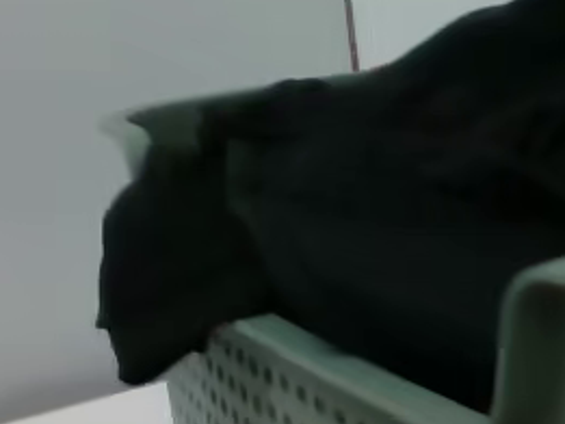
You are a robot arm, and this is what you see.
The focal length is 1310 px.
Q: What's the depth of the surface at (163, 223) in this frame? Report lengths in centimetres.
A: It's about 36.4 cm away.
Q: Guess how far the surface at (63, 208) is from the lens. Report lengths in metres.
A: 0.785 m from the camera.
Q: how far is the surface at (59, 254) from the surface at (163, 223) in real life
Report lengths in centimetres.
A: roughly 43.8 cm
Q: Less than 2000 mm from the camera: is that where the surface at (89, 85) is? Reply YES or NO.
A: YES
